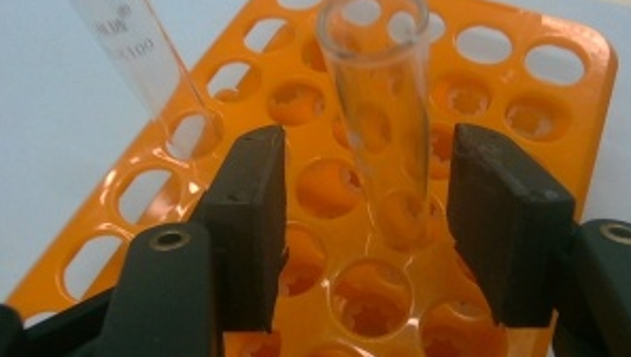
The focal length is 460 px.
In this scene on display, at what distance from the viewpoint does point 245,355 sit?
109 mm

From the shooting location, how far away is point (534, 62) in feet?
0.486

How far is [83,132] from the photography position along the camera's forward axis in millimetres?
207

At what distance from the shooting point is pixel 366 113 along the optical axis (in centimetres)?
7.4

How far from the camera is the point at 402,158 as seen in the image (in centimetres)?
8.4

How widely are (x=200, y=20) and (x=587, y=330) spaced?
222mm

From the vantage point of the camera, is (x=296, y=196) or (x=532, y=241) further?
(x=296, y=196)

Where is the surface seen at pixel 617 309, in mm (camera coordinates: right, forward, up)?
(37, 55, -16)

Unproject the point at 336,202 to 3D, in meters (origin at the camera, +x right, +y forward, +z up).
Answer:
(0.006, 0.124, -0.006)

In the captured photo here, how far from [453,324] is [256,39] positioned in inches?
4.45

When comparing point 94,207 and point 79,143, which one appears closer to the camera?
point 94,207

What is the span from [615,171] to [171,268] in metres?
0.173

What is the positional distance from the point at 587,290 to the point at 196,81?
0.125 m

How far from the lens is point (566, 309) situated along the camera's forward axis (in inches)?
2.74

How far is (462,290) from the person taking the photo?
0.108 metres

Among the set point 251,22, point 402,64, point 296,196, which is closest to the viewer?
point 402,64

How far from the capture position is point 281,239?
91mm

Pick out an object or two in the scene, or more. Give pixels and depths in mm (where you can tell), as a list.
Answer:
- clear test tube [381,103]
- bright orange rack [534,94]: 133 mm
